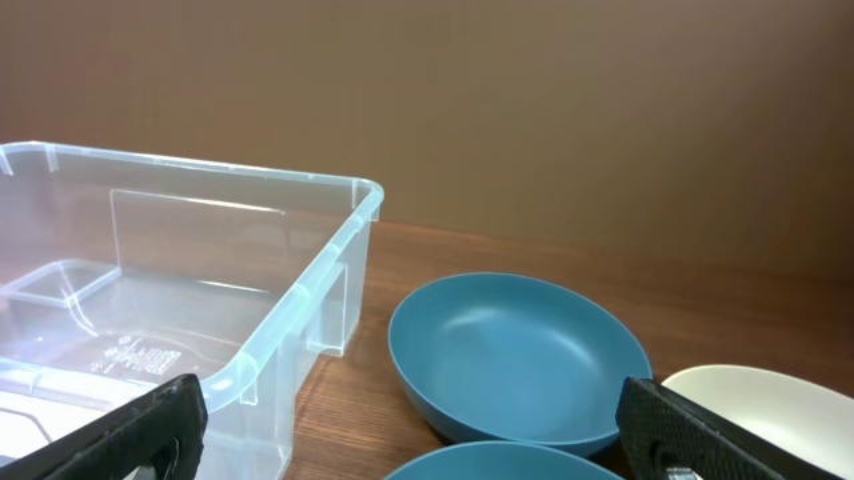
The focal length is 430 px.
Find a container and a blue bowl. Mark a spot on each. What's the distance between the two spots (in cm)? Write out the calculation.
Container: at (182, 262), depth ~ 46.1 cm
Blue bowl: at (517, 358), depth ~ 39.4 cm
Gap in the image plane ~ 35.3 cm
Depth gap = 46.1 - 39.4 = 6.7 cm
Distance = sqrt(gap in the image plane**2 + depth gap**2) = sqrt(35.3**2 + 6.7**2) = 35.9 cm
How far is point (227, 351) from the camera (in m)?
0.371
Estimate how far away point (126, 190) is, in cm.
43.7
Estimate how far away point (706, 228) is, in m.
0.575
